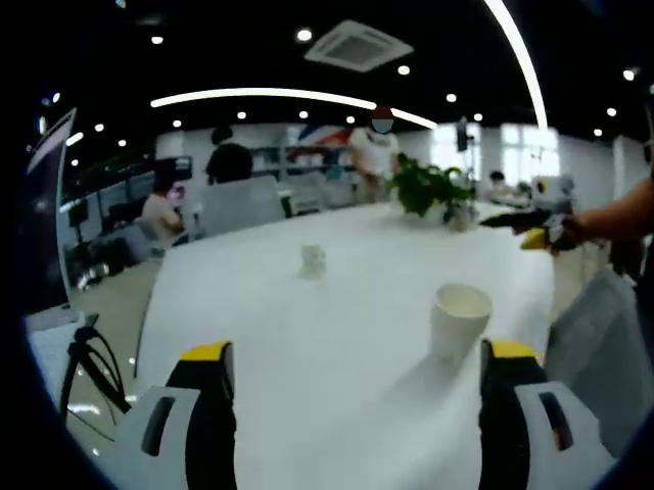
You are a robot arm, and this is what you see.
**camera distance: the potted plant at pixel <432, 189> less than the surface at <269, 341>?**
Nope.

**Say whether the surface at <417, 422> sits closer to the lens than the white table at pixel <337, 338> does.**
Yep.

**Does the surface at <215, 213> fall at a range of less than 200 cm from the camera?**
Yep.

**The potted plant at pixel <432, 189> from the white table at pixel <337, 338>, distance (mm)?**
Close to 713 mm.

